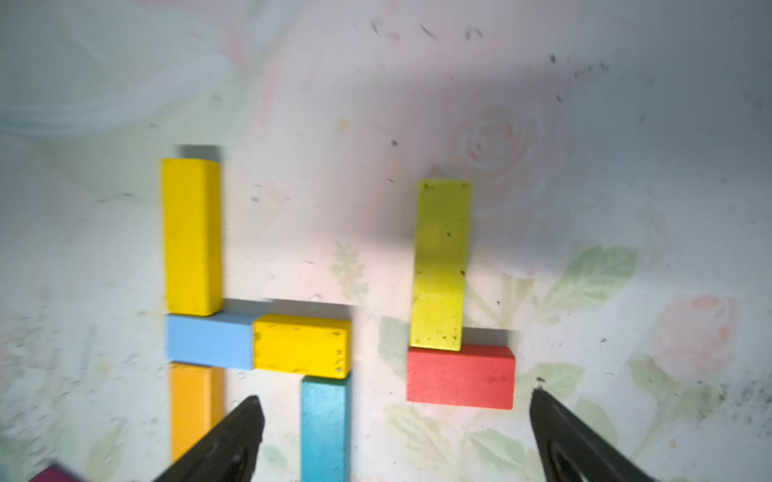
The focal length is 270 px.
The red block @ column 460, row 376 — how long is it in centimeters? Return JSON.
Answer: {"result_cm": 5.9}
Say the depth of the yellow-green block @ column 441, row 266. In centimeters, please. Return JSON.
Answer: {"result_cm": 15.0}
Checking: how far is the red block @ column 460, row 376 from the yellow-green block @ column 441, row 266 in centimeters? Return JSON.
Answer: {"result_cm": 5.9}
